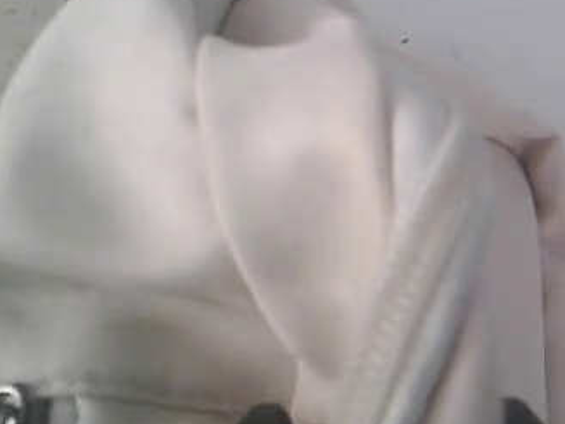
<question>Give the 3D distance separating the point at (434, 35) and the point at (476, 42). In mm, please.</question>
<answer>13mm.</answer>
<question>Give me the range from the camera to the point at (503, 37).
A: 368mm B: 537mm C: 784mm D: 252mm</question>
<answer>D: 252mm</answer>
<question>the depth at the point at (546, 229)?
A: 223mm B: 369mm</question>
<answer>A: 223mm</answer>
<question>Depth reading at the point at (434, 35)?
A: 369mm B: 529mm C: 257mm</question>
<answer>C: 257mm</answer>
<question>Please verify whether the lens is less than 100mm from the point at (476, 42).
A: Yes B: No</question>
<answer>B: No</answer>
